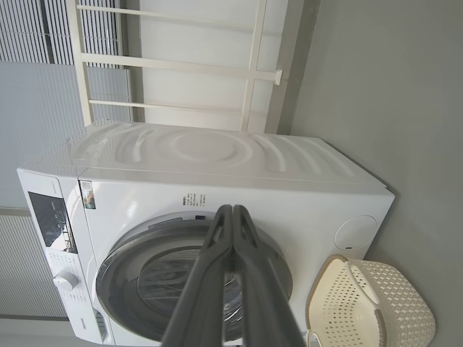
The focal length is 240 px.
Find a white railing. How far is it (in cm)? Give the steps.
Location: (250, 73)
Opposite edges: (74, 65), (256, 65)
Span in the image = 256 - 74 = 182 px
Actual span ~ 79.6 cm
Distance from the camera = focal length * actual span / span in the image = 240 * 79.6 / 182 = 105.0 cm
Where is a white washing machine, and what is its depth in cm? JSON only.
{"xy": [128, 189], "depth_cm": 45.2}
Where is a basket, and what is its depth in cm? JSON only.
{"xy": [387, 317], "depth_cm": 38.3}
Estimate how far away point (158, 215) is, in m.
0.48
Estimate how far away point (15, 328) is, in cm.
189.1
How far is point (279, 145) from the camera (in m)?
0.69
